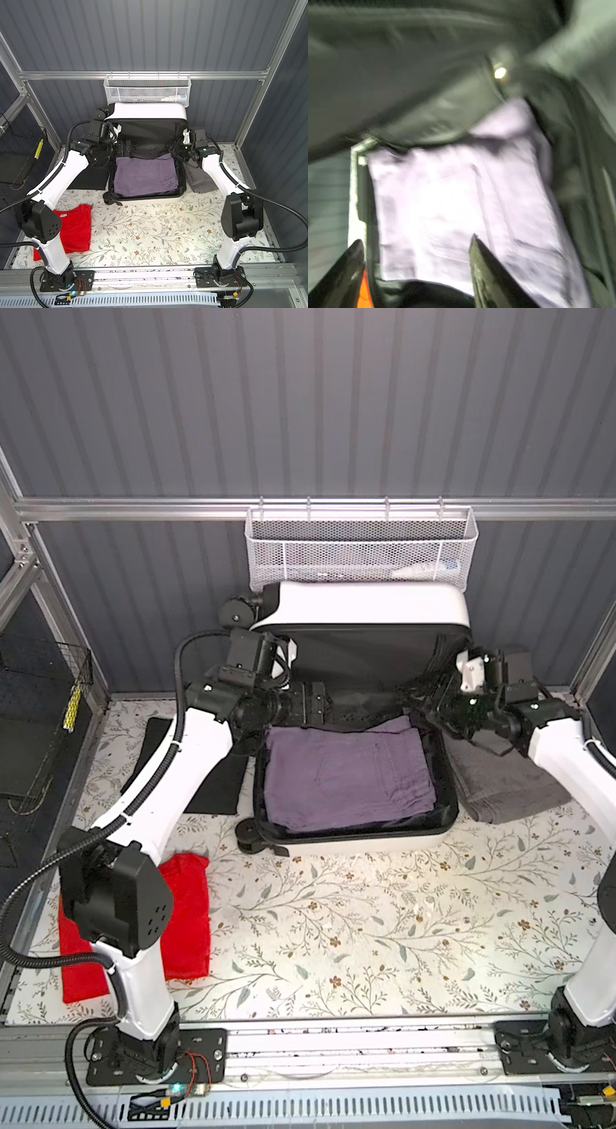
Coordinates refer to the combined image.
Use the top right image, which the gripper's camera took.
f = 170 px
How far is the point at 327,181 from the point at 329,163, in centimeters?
Around 7.2 centimeters, point to point.
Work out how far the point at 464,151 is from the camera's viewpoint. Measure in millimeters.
Roughly 276 millimeters from the viewpoint.
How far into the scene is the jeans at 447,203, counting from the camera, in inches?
Around 11.6 inches.
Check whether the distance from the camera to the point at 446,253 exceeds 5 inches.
yep
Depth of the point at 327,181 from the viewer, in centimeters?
Maybe 61.2 centimeters.
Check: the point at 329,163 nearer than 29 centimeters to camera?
nope
